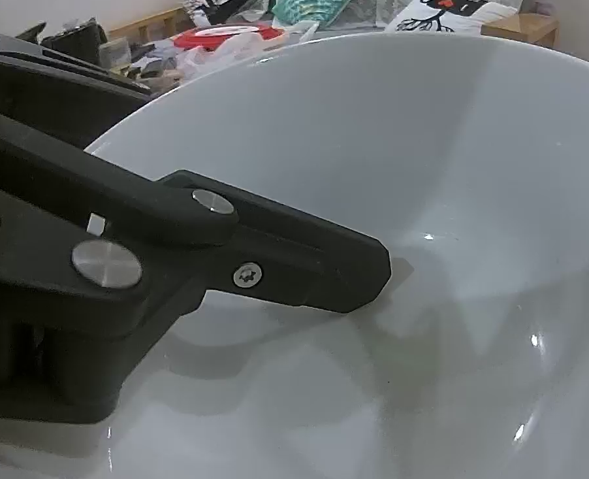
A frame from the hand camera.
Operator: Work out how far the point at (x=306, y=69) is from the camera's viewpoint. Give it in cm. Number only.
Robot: 8.8
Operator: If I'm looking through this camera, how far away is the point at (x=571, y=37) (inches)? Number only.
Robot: 45.5
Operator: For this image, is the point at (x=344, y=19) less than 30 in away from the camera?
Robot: No.
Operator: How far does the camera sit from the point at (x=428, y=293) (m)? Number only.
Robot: 0.095
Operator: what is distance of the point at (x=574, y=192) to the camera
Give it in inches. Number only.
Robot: 2.7
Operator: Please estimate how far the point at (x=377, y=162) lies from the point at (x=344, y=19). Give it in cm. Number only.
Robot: 175.3
